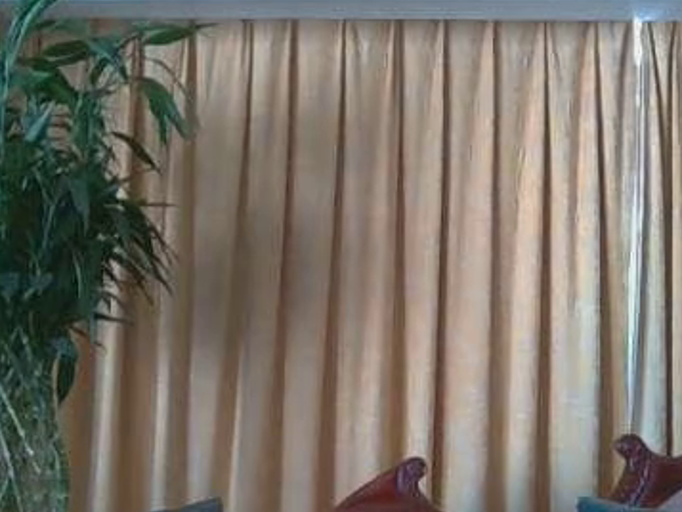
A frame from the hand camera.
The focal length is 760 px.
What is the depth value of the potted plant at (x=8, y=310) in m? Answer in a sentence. The distance from the camera to the potted plant at (x=8, y=310) comes out to 1.87 m.
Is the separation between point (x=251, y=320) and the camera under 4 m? yep
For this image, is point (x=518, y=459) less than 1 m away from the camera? nope
